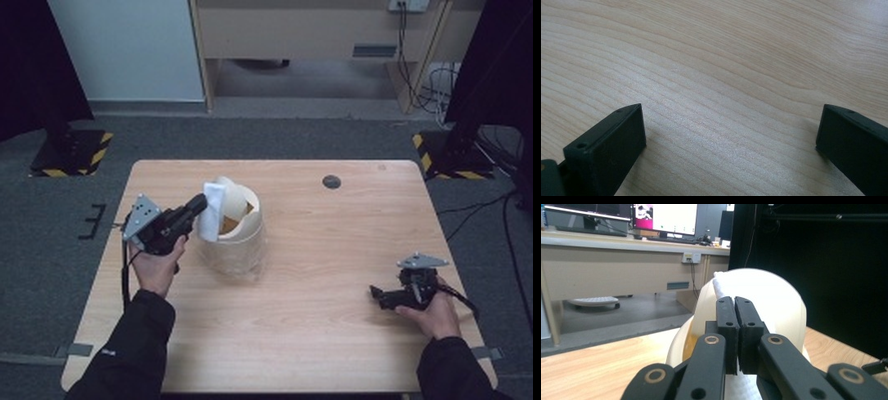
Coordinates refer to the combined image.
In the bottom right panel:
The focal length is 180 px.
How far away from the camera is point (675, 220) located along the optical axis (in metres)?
1.774

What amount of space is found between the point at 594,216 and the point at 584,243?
1.589 feet

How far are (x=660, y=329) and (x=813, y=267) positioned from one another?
1.326 metres

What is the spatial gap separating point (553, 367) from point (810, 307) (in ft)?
4.555

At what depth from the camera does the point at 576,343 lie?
126.7 centimetres

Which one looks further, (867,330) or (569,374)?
(867,330)

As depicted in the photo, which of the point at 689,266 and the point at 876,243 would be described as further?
the point at 689,266

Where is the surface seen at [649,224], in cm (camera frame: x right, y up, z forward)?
(-61.2, 72.7, 165.8)

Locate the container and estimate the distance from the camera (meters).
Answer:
(774, 302), 0.130 meters

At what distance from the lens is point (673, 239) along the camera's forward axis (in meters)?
1.752

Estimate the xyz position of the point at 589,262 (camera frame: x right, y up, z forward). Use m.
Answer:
(-0.851, 0.271, 1.200)

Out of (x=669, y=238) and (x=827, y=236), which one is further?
(x=669, y=238)

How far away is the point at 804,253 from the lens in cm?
129.1

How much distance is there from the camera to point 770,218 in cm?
143.9

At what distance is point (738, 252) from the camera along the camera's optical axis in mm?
1524

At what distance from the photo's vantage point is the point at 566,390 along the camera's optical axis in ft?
0.889

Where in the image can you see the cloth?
[721, 287]

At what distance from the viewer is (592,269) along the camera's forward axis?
4.017 feet

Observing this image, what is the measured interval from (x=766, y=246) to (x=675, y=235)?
3.110 ft
